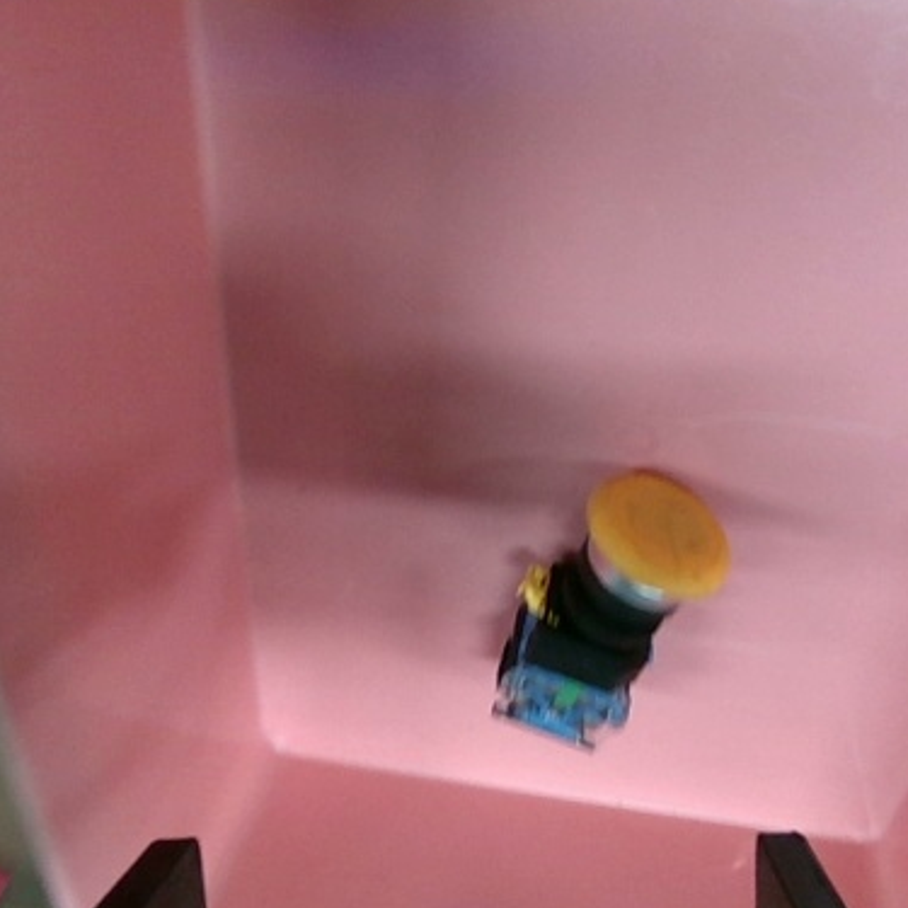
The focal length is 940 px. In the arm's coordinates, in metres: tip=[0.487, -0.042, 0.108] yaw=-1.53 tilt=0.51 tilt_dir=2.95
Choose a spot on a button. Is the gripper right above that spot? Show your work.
Button: at (608, 611)
Where the gripper would land: (549, 498)
Gap right in the picture ≈ 0.017 m
Gap up in the picture ≈ -0.014 m
Picture right, in the arm's axes = (cos(yaw), sin(yaw)) = (cos(-1.53), sin(-1.53)) = (0.041, -0.999)
Picture up, in the arm's axes = (-sin(yaw), cos(yaw)) = (0.999, 0.041)
Move = gap right × picture right + gap up × picture up = 0.017 × (0.041, -0.999) + (-0.014) × (0.999, 0.041) = (-0.013, -0.018) m
Target = tip + move = (0.487, -0.042) + (-0.013, -0.018) = (0.474, -0.060) m
Distance to move = √((-0.013)² + (-0.018)²) = 0.022 m
Lined up (within 0.02 m)? 0.022 ≥ 0.02, so no
